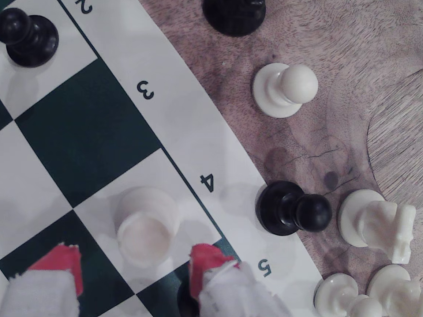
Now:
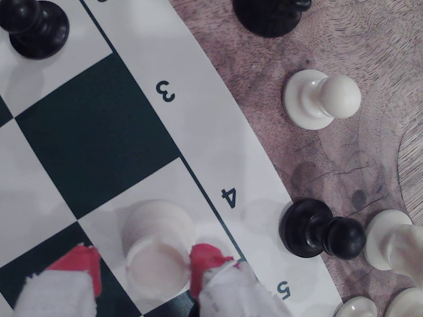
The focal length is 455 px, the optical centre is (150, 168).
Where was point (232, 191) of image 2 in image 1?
[210, 177]
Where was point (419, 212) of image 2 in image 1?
[392, 191]
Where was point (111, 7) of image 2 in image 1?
[94, 18]
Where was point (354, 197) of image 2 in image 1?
[326, 179]
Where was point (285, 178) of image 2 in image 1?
[258, 163]
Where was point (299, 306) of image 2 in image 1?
[280, 283]
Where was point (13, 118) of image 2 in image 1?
[13, 120]
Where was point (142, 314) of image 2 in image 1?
[135, 293]
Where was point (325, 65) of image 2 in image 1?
[290, 59]
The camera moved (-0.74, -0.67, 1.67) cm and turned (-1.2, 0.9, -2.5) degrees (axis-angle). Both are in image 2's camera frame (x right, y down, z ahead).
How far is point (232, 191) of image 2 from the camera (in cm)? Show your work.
In image 1: (210, 177)
Lens distortion: small
With the camera's turn undone = (210, 177) rotated by (1.2, -0.9, 2.5) degrees = (202, 170)
Disparity in x = 202 − 232 = -30 px
Pixels from centre = 202 − 150 = 52 px
Depth = (focal length × move right − pixels from centre × move ahead) / disparity = (455 × (-0.74) − 52 × 1.67) / (-30) = (-336.7 − 86.84) / (-30) = -423.54 / (-30) = 14.1 cm
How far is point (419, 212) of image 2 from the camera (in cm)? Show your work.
In image 1: (392, 191)
Lens distortion: too large to triangulate
Depth ≈ 13.9 cm
